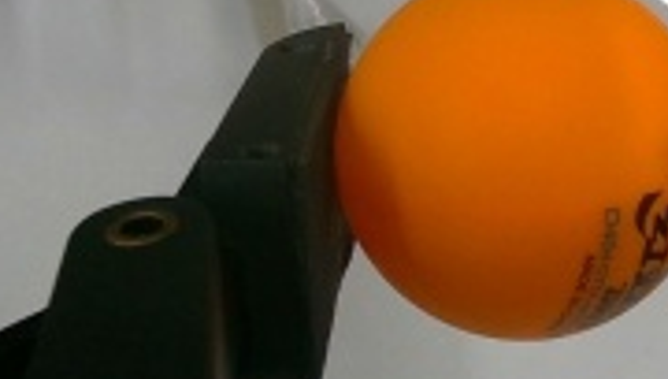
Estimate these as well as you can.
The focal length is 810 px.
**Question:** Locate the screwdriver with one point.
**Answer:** not in frame

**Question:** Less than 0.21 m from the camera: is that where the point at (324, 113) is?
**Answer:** yes

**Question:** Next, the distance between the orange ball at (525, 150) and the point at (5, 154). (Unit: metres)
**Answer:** approx. 0.328 m

